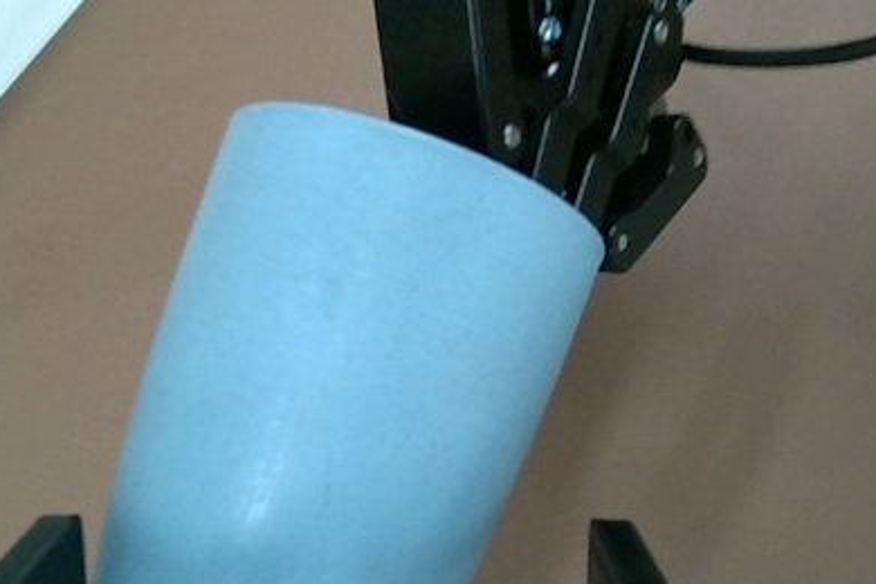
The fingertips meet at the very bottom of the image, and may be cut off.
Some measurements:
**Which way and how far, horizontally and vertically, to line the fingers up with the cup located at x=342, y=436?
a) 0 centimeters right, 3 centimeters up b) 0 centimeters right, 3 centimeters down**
a)

